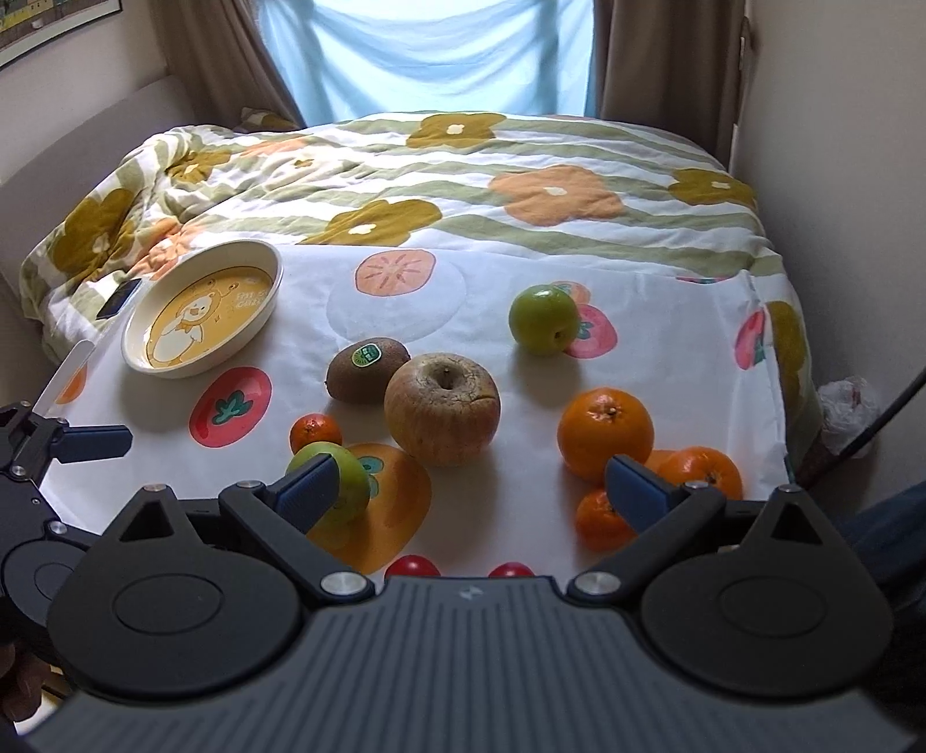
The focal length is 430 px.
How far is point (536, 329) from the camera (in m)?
0.315
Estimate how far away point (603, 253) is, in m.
0.717
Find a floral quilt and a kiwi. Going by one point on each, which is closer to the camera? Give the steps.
Floral quilt: pixel (583, 189), depth ≈ 86.4 cm
Kiwi: pixel (362, 372), depth ≈ 29.6 cm
Depths: 29.6 < 86.4
Answer: kiwi
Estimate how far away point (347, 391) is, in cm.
30.2
